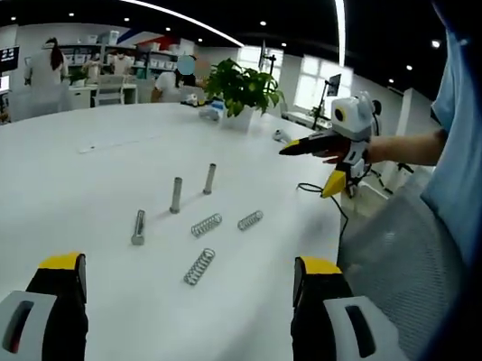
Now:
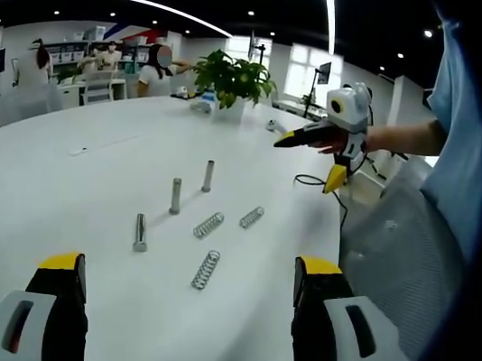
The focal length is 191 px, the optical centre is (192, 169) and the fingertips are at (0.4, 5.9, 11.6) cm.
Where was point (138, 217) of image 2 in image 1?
[139, 213]
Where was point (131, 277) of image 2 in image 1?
[127, 269]
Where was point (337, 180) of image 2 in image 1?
[335, 184]
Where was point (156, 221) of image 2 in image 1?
[156, 218]
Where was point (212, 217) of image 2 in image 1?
[210, 218]
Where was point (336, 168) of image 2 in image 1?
[335, 173]
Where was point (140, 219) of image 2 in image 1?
[140, 216]
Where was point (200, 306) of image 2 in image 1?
[194, 303]
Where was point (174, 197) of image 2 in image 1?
[175, 196]
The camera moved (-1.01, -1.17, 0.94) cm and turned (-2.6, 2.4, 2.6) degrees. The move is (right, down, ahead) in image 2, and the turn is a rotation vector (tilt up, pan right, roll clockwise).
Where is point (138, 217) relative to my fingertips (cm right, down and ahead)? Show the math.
Match in image 1: (139, 213)
Lens distortion: small
Without the rotation = (139, 213) rotated by (2.6, -2.4, -2.6) degrees = (133, 207)
Shift in y = 207 - 217 = -10 px
Pixels from centre = 207 - 169 = 38 px
Depth = (focal length × move down - pixels from centre × move ahead) / shift = (191 × (-1.17) - 38 × 0.94) / (-10) = (-223.47 - 35.72) / (-10) = -259.19 / (-10) = 25.9 cm
Right of the camera ≈ -7.8 cm
Down from the camera ≈ 6.8 cm
Offset = (right, down, depth) - fingertips = (-7.8, 6.8, 25.9) - (0.4, 5.9, 11.6) = (-8.2, 0.9, 14.3) cm
Would closing now pinch that exact spot? no
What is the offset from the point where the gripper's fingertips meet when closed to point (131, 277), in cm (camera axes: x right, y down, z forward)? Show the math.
Match in image 1: (127, 269)
Lens distortion: too large to triangulate
Depth ≈ 17.8 cm
Right of the camera ≈ -6.8 cm
Down from the camera ≈ 11.9 cm
Offset = (right, down, depth) - fingertips = (-6.8, 11.9, 17.8) - (0.4, 5.9, 11.6) = (-7.2, 6.0, 6.2) cm
Would closing now pinch that exact spot? no
